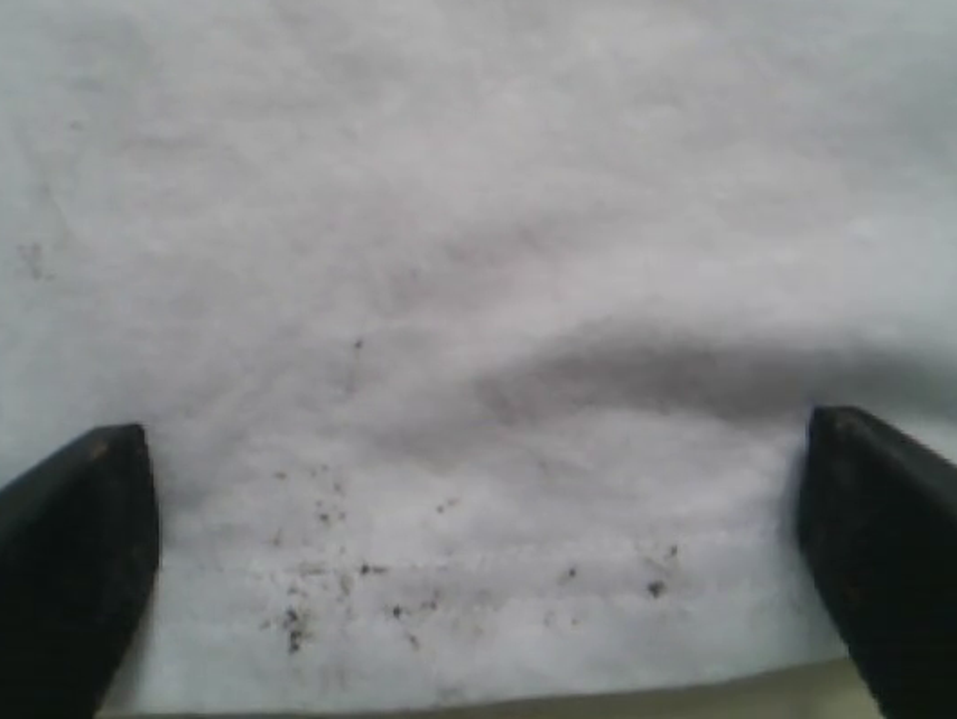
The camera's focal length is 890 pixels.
In this camera frame, the fingers aim at the speckled hem near 468,557 once they move down.
